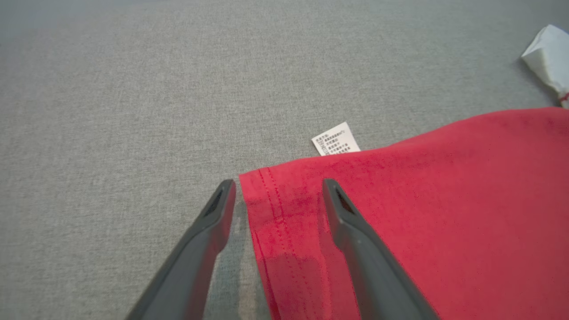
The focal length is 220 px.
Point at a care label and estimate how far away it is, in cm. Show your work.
Pixel: (336, 138)
Edge pixels: (318, 152), (353, 135)
Apparent size = sqrt((353 - 318)**2 + (152 - 135)**2) = 39 px
Physical size ~ 2.8 cm
Depth = focal length * physical size / apparent size = 220 * 2.8 / 39 = 15.8 cm
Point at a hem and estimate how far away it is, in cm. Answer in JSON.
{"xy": [266, 213], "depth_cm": 12.2}
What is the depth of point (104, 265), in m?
0.116
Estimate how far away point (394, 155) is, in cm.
13.7
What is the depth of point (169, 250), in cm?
12.0
